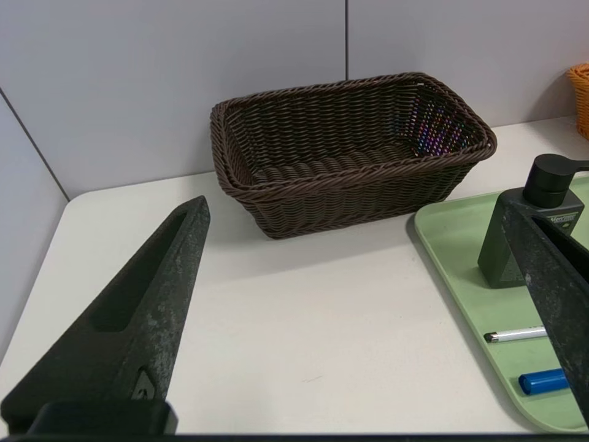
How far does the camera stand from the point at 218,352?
363 mm

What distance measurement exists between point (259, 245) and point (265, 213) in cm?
6.2

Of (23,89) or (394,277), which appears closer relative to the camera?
(394,277)

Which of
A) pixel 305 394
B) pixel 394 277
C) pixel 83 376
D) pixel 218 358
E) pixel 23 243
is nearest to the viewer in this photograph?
pixel 83 376

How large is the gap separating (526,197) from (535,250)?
256mm

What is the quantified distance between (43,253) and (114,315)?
0.489 metres

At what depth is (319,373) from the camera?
13.26 inches

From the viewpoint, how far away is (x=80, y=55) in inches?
17.85

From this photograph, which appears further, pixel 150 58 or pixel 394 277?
pixel 150 58

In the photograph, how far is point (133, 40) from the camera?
0.451 meters

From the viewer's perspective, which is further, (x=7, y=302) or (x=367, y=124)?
(x=367, y=124)

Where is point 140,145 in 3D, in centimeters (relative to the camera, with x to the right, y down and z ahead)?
(-20.1, -10.0, 53.5)

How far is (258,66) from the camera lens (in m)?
0.489

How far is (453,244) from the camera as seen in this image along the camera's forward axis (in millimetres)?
425

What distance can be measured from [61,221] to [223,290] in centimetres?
26.2

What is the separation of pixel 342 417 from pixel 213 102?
1.286ft

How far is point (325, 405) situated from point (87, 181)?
439 millimetres

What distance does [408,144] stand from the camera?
0.555 meters

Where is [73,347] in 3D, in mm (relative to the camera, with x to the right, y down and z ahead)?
(-39, 23, 73)

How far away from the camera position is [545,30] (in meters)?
0.511

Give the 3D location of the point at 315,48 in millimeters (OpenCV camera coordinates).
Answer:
(26, -212, 484)

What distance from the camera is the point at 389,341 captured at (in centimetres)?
35.0

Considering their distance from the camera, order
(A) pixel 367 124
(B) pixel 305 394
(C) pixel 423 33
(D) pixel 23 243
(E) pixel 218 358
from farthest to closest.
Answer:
(A) pixel 367 124
(C) pixel 423 33
(D) pixel 23 243
(E) pixel 218 358
(B) pixel 305 394
